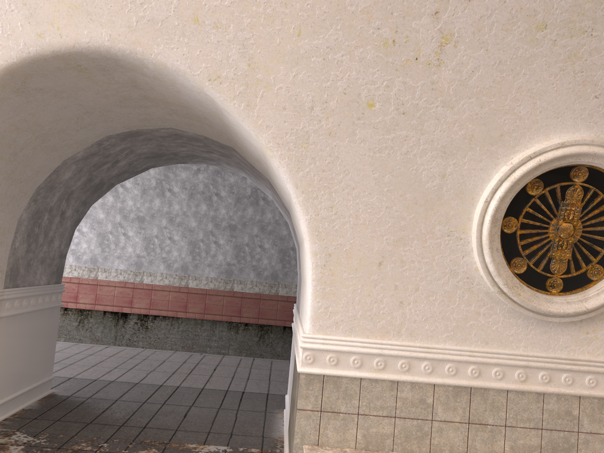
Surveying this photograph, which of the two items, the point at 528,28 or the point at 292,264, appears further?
the point at 292,264

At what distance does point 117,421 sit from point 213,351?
6.54 metres

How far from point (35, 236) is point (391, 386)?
3783 mm

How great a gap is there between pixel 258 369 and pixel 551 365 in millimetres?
5356

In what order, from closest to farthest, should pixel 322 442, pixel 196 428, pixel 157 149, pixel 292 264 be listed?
1. pixel 322 442
2. pixel 196 428
3. pixel 157 149
4. pixel 292 264

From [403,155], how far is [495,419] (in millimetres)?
1884

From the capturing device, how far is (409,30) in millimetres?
2969

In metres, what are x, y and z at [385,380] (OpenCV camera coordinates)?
(0.56, 1.03, 3.51)

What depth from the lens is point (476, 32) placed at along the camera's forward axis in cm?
296

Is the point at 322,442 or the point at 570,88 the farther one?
the point at 322,442

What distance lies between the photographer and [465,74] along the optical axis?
3.11 m

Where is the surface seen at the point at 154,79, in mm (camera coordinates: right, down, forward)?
(-976, -976, 3469)

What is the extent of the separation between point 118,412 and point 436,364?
11.6ft

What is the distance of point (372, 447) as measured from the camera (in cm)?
348

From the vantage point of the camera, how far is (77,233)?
11.5 m

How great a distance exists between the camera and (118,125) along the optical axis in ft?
15.3

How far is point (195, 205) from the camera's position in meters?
11.3

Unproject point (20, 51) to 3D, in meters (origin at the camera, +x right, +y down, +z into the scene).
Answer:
(-1.67, -1.04, 3.10)

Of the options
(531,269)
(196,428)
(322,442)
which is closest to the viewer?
(322,442)

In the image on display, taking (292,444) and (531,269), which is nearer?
(292,444)

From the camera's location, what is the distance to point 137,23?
2999mm

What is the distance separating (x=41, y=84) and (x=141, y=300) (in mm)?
8648

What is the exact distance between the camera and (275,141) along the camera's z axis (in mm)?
3313
